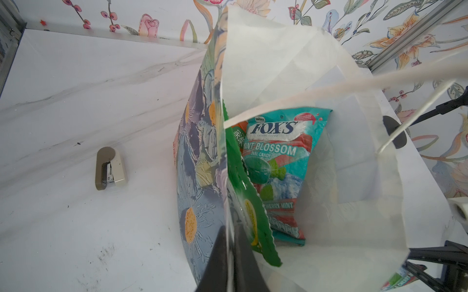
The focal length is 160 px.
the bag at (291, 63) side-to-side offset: Right by 6.7cm
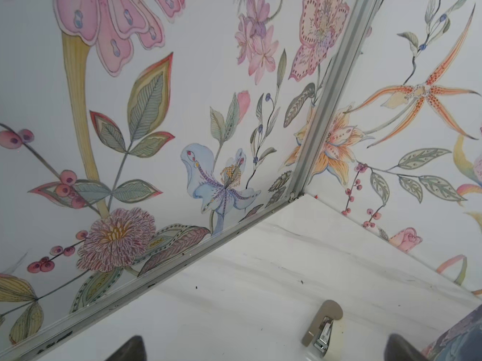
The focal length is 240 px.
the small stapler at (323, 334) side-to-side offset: Right by 6.7cm
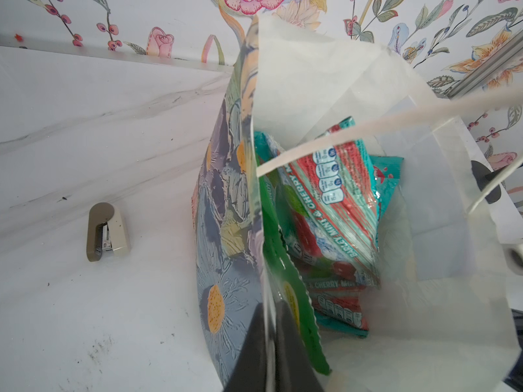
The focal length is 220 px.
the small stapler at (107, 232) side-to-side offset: Left by 20.3cm
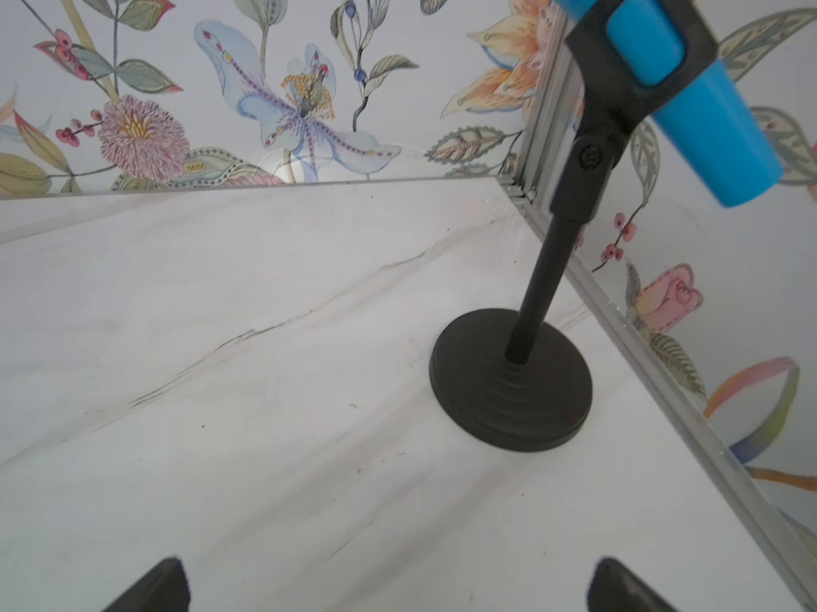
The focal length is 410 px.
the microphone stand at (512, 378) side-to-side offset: Right by 9.0cm
